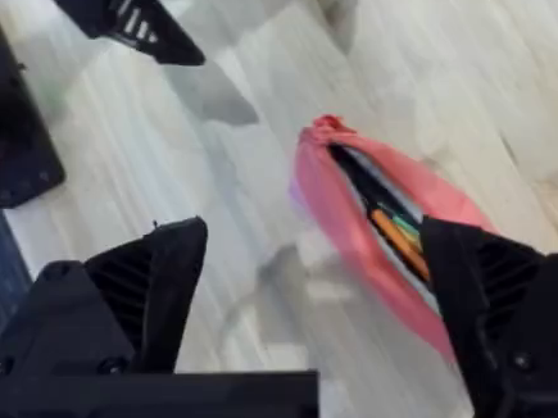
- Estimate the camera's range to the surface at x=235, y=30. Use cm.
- 44.4cm
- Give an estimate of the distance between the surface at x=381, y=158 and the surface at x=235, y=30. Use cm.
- 20.6cm
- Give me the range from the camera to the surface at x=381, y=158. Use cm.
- 33.7cm
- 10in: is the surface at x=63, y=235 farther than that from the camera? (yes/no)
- Yes
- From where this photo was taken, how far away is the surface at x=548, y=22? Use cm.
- 40.0cm
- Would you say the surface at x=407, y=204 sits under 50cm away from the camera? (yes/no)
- Yes
